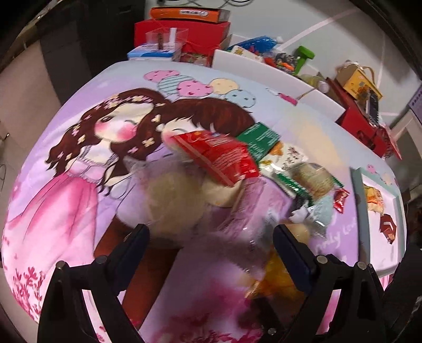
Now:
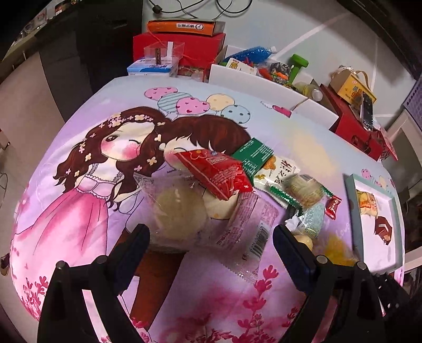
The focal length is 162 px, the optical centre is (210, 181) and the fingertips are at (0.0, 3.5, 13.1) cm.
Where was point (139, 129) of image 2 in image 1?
[137, 110]
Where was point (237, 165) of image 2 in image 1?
[242, 147]
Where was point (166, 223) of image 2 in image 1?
[159, 214]
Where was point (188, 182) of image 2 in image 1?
[186, 168]
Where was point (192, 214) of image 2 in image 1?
[188, 203]
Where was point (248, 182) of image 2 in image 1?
[255, 166]
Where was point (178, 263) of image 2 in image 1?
[173, 255]
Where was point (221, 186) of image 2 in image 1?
[224, 171]
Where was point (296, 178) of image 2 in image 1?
[305, 166]
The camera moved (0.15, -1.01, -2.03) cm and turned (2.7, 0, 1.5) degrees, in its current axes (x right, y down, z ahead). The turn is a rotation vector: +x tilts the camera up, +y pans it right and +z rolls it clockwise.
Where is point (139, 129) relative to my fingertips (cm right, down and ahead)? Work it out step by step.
Match in image 1: (137, 110)
Lens distortion: too large to triangulate
Depth by eye ~ 22.9 cm
Right of the camera ~ -11.0 cm
Down from the camera ~ -8.1 cm
From the fingertips = (right, down, depth) - fingertips = (-11.0, -8.1, 22.9) - (0.0, 3.5, 13.1) = (-11.0, -11.6, 9.8) cm
Is that point where the fingertips would close? no
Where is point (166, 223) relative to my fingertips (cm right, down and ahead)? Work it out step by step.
Match in image 1: (159, 214)
Lens distortion: small
With the camera's turn undone = (159, 214) rotated by (-2.7, 0, -1.5) degrees = (159, 223)
Parallax in x = 159 - 166 = -7 px, too small to triangulate
Depth by eye ~ 15.4 cm
Right of the camera ~ -4.3 cm
Down from the camera ~ 4.2 cm
From the fingertips = (right, down, depth) - fingertips = (-4.3, 4.2, 15.4) - (0.0, 3.5, 13.1) = (-4.3, 0.7, 2.3) cm
Is that point where the fingertips would close? no
